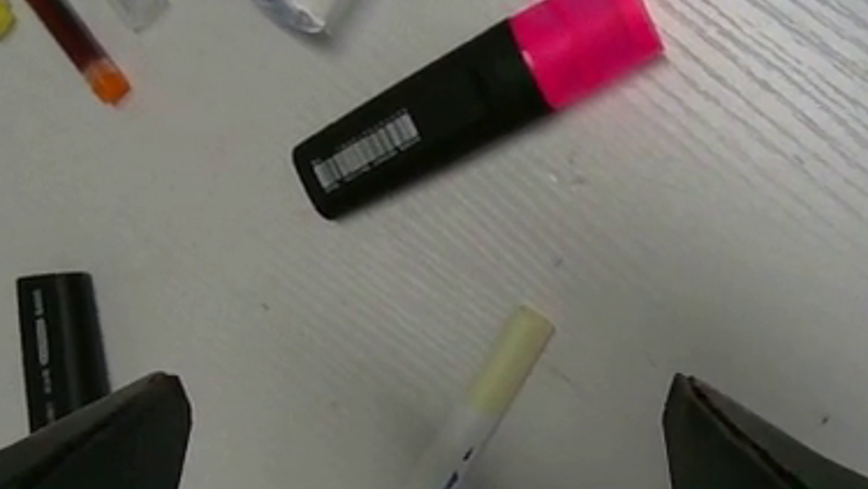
left or right from the jaws to the pale yellow cap ... right
fingertip advance needed to reach the pink-capped highlighter ... 4.4 inches
axial distance tip to the pale yellow cap ... 2.8 inches
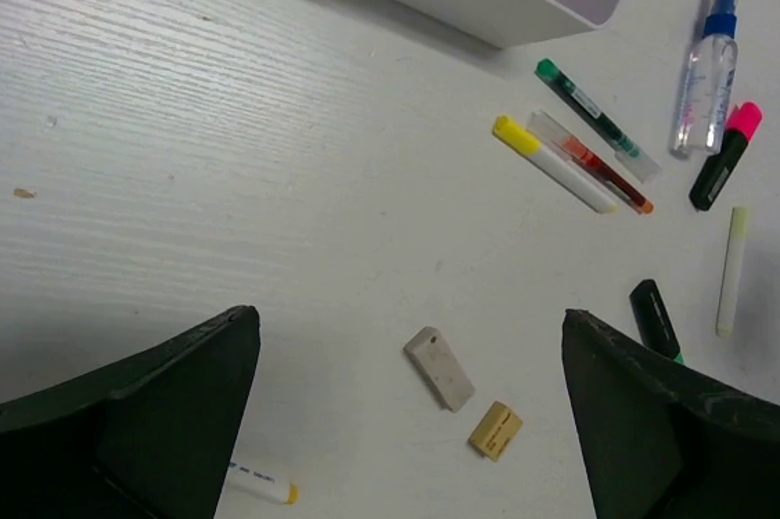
left or right from the jaws to the organiser at (521, 3) ... right
fingertip advance needed to reach the organiser at (521, 3) ... 6.9 inches
